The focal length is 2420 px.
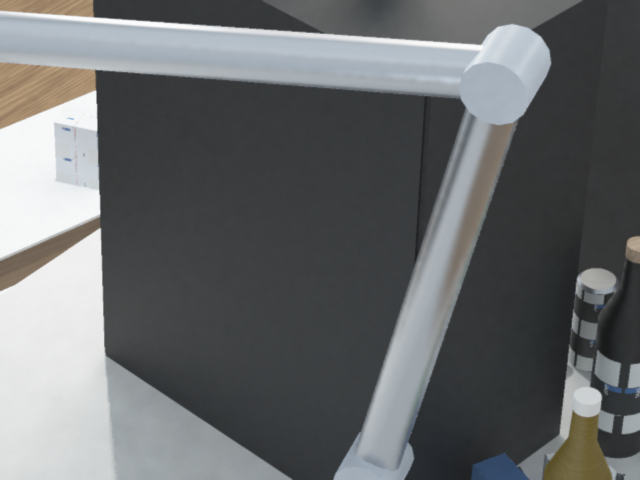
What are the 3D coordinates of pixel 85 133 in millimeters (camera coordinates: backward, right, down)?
(-4102, -397, -180)

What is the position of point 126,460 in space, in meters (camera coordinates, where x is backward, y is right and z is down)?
(-2.965, -0.237, 0.270)

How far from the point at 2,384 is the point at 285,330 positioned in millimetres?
449

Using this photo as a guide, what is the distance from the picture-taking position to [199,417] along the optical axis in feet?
9.95

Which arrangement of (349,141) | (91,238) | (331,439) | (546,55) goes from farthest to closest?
1. (91,238)
2. (331,439)
3. (349,141)
4. (546,55)

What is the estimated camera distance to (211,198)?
281.6cm

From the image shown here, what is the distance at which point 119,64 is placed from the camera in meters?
2.50

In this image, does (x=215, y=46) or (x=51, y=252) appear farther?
(x=51, y=252)

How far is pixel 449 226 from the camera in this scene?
245.6 centimetres

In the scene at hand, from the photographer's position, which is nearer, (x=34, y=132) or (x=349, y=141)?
(x=349, y=141)

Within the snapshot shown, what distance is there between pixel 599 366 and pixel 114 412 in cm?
60.9

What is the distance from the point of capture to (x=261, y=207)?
2.75 meters

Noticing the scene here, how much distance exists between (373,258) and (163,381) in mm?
505

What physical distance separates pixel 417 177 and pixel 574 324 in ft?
2.05

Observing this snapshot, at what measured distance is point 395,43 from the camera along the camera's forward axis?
2.39 meters

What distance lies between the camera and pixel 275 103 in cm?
265.6

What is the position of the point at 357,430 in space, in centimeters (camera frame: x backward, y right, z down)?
(-280.7, 4.3, 22.1)

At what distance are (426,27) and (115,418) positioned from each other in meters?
0.74

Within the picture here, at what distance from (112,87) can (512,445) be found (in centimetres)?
64.9

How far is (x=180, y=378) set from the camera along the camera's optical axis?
9.924ft

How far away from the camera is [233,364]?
292.9 cm

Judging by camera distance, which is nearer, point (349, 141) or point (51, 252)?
point (349, 141)

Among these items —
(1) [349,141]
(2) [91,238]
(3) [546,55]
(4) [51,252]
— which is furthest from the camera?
(4) [51,252]
